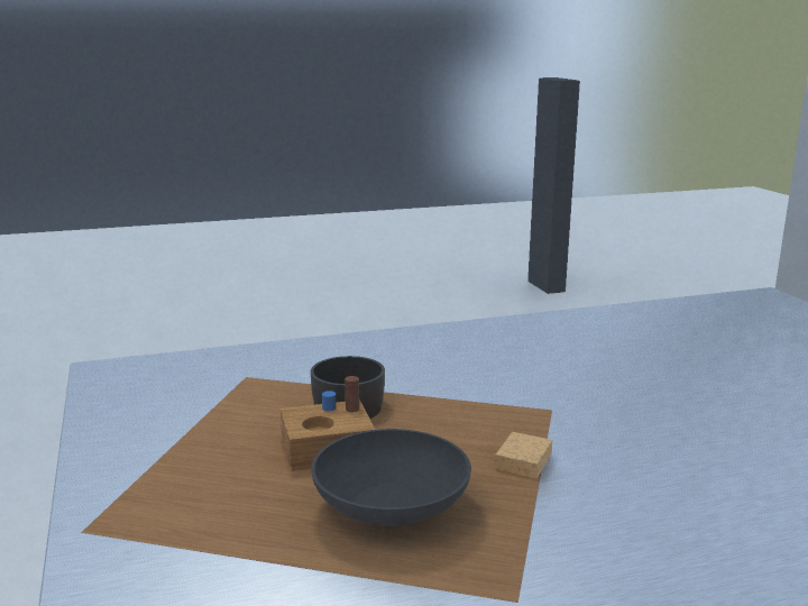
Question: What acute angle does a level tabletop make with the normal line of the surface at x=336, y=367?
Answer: 2°

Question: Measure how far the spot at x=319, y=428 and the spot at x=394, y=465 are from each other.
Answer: 0.12 meters

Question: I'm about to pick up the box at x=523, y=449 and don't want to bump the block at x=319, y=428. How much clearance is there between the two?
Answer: 0.15 meters

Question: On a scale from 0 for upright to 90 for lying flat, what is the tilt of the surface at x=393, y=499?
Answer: 90°

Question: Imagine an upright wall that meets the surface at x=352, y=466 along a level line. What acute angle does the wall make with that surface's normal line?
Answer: 42°

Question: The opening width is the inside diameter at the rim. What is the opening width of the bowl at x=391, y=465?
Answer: 0.17 meters

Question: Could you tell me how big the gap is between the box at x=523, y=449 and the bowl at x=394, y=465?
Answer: 0.07 meters

